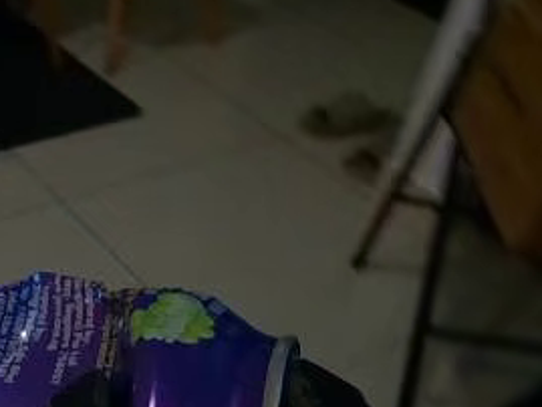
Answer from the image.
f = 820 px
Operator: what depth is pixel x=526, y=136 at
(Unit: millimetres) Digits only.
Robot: 895
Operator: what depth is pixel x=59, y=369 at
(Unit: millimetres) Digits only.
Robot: 103
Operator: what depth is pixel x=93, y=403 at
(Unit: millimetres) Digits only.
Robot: 84
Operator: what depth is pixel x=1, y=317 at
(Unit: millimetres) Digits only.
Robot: 110
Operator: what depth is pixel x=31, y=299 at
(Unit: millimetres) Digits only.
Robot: 114
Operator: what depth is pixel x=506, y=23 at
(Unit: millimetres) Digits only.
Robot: 966
